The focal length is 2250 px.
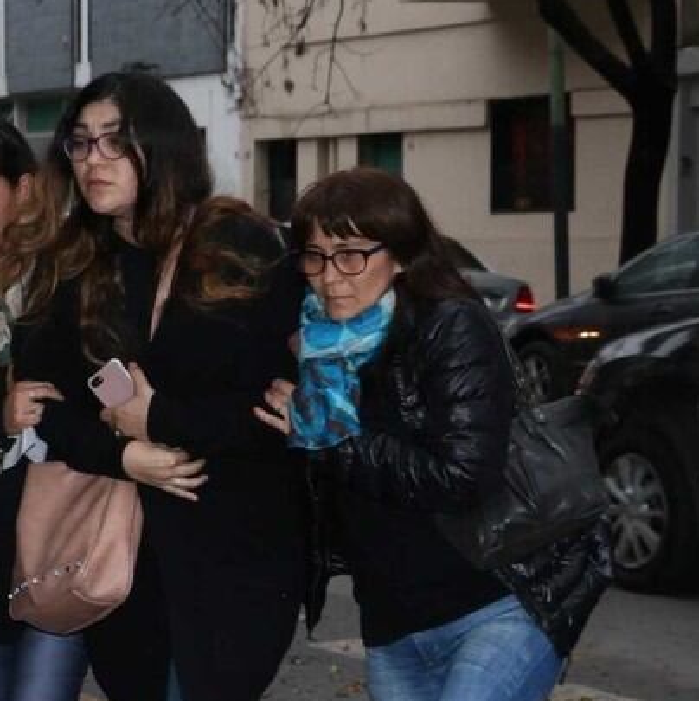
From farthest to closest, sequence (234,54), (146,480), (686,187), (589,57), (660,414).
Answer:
(234,54) → (686,187) → (589,57) → (660,414) → (146,480)

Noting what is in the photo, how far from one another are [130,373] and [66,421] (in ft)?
0.54

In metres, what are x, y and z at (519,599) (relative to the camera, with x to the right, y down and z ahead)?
(0.31, 0.45, 4.08)

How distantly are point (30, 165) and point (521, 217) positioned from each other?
73.7ft

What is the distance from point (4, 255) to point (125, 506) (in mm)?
586

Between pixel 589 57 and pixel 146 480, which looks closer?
pixel 146 480

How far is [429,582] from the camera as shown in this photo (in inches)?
160

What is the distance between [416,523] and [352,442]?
0.72 feet

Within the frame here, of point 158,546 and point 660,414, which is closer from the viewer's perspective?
point 158,546

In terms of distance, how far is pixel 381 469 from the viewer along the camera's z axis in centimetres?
392

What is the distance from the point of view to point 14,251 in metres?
4.31

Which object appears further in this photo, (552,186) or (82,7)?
(82,7)

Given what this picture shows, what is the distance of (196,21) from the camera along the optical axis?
109 feet

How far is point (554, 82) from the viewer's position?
75.2 ft

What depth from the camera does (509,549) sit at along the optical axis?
402cm

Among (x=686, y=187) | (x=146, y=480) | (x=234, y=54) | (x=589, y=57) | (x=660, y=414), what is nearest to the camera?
(x=146, y=480)

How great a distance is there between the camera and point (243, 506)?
4.05 metres

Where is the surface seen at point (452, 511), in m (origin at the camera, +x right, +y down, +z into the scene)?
(0.18, 0.28, 3.96)

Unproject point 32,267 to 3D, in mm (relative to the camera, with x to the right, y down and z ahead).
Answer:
(-605, -158, 4282)

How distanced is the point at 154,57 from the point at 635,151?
1585 cm

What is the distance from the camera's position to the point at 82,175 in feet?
13.4

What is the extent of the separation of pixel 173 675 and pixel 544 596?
0.69 meters

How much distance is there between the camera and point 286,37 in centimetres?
3102
